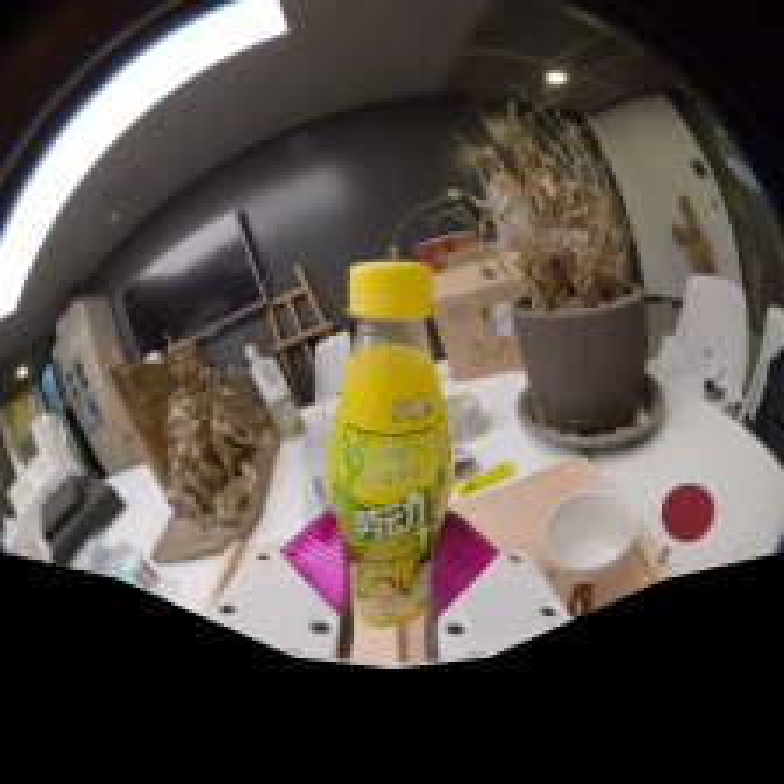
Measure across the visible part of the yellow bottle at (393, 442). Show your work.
Real span ≈ 4.2 cm
Endpoints: (330, 442), (449, 442)
Span in pixels = 449 - 330 = 119 px
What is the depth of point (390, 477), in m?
0.100
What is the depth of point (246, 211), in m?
1.979
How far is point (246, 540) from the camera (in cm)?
45.1
